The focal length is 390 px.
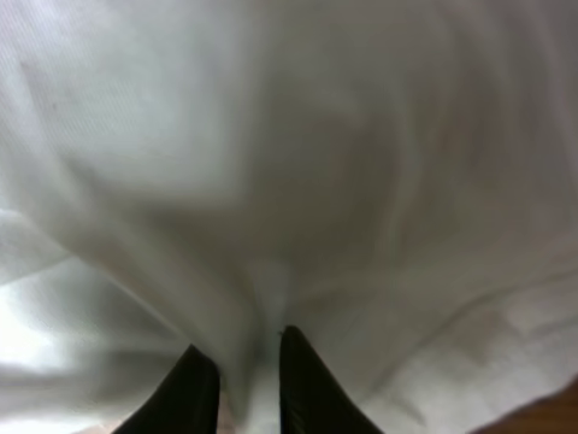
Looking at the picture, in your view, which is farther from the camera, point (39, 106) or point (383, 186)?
point (383, 186)

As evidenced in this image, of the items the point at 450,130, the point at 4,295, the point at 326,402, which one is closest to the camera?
the point at 326,402

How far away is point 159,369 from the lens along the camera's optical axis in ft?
0.326

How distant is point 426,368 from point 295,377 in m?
0.067

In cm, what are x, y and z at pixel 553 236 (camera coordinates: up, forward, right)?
(-0.6, 12.3, 7.7)

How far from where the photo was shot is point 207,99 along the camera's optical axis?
91mm

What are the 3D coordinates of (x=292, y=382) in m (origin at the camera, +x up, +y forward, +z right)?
(-0.030, 0.071, 0.000)

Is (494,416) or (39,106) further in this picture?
(494,416)

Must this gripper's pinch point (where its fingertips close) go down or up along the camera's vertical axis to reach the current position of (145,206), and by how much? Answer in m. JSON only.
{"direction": "up", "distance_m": 0.037}

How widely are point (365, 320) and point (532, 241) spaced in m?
0.055

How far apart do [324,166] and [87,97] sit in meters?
0.059

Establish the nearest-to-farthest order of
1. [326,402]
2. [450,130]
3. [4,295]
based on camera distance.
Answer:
[326,402], [4,295], [450,130]

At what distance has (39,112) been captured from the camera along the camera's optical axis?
0.082 metres

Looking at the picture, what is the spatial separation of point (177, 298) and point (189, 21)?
0.066 metres

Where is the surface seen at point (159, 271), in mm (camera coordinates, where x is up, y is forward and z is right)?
(-14, 95, -32)

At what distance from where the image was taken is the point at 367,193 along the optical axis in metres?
0.106

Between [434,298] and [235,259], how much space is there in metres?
0.060

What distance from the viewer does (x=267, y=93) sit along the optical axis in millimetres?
94

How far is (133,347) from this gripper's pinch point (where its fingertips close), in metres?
0.030

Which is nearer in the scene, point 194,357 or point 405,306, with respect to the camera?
point 194,357

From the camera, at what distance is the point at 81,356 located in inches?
3.72

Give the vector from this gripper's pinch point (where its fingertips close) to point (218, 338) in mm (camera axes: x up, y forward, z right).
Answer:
(3, 5, -8)

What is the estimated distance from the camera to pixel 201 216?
3.77 inches

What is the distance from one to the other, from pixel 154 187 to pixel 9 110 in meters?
0.036

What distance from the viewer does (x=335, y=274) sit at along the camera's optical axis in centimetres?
10.8

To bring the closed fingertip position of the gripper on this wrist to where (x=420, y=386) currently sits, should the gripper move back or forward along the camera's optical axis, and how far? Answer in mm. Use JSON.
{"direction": "forward", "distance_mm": 27}

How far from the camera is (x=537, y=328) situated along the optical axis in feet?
0.404
